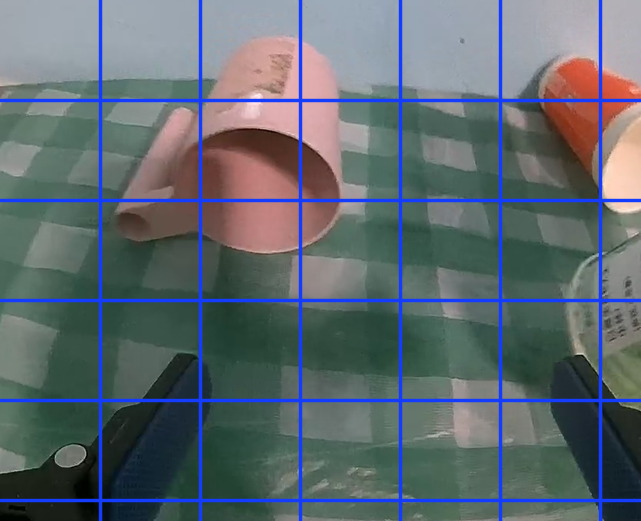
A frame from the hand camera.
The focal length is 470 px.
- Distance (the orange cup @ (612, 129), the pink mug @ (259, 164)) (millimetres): 204
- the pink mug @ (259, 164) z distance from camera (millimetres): 245
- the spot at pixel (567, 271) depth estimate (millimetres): 229
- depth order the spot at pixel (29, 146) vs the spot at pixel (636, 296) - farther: spot at pixel (29, 146)
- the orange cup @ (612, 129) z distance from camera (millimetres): 229
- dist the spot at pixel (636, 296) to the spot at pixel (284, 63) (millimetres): 179
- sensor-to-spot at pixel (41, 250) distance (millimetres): 208
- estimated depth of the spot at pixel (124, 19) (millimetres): 275
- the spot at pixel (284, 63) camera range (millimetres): 204
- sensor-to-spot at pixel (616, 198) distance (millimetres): 263
